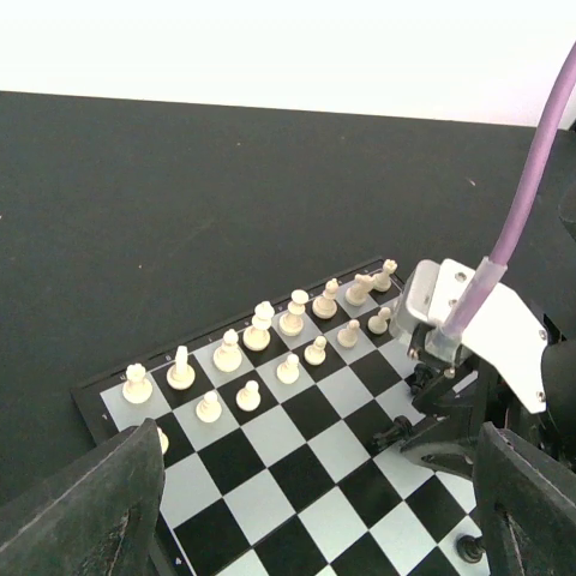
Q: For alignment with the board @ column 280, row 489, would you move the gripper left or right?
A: Left.
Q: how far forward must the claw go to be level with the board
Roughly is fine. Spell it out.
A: One hundred thirty-two millimetres.
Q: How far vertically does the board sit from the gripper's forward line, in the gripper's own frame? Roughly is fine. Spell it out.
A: Down: one hundred sixty millimetres.
